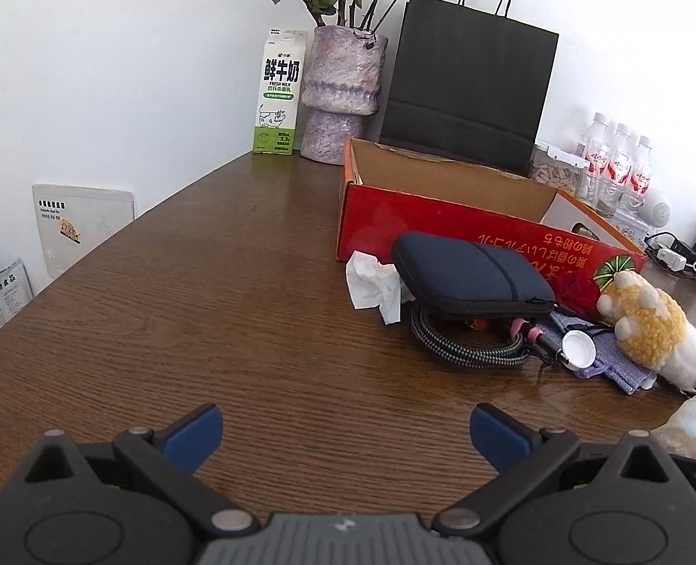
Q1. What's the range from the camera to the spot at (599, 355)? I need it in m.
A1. 0.259 metres

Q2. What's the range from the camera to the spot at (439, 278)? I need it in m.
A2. 0.224 metres

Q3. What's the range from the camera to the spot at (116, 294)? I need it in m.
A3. 0.250 metres

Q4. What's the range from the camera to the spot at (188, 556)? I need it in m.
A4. 0.044 metres

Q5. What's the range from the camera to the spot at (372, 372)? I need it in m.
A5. 0.225 metres

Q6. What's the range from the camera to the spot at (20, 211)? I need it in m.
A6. 0.914 metres

